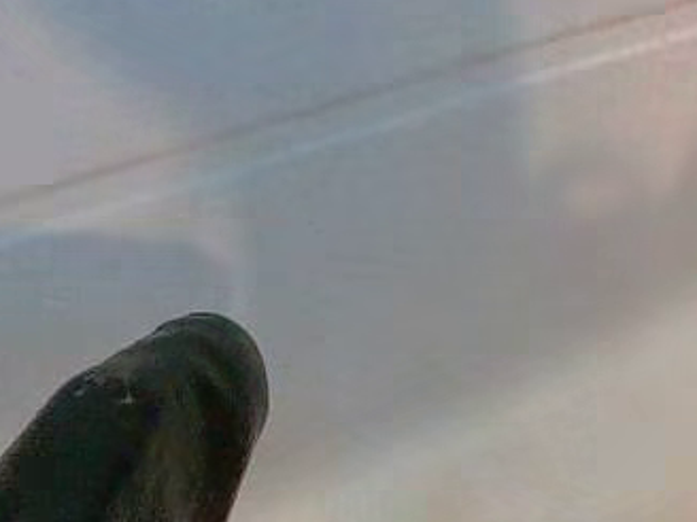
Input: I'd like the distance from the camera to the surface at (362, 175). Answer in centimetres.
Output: 17.7
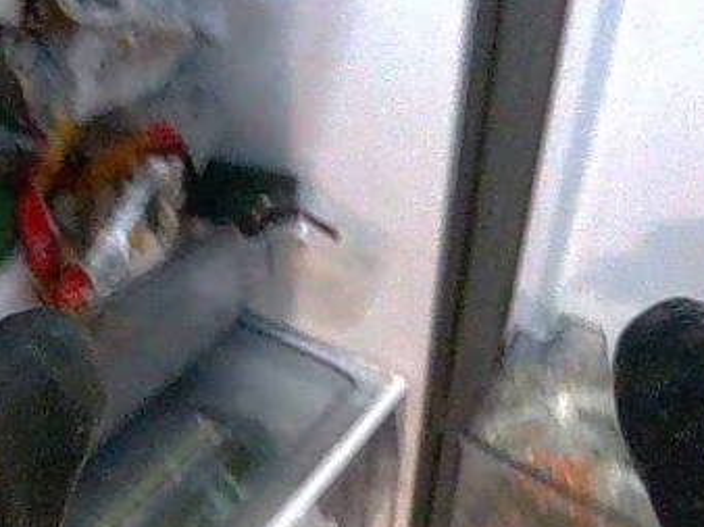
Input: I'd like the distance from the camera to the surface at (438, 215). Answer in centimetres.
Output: 50.6
